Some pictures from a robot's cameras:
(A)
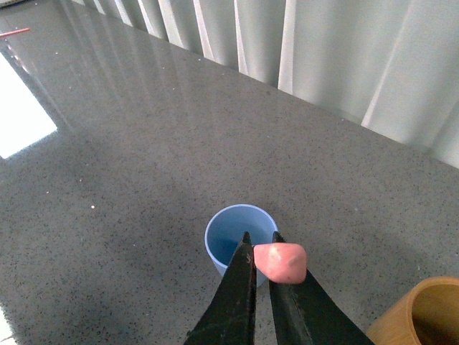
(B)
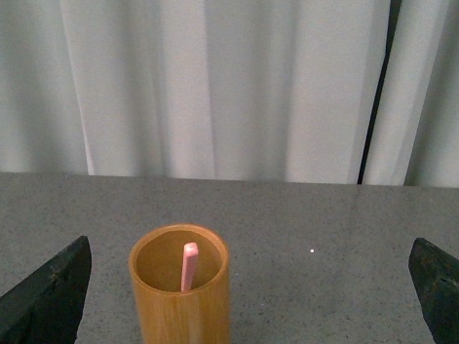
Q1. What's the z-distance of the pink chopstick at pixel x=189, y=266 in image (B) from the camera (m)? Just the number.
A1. 0.235

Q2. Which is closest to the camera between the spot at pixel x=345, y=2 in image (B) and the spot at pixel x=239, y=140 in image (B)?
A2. spot at pixel x=345, y=2 in image (B)

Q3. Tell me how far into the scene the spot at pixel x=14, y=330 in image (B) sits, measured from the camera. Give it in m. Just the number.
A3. 0.067

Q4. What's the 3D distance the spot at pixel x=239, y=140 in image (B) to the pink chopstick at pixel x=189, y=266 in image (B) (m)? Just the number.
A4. 0.403

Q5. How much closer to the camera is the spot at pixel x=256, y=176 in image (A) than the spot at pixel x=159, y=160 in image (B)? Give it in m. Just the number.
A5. 0.192

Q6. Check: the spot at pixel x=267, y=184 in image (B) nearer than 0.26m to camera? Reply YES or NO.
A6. NO

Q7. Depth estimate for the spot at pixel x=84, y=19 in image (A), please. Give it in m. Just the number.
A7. 1.035

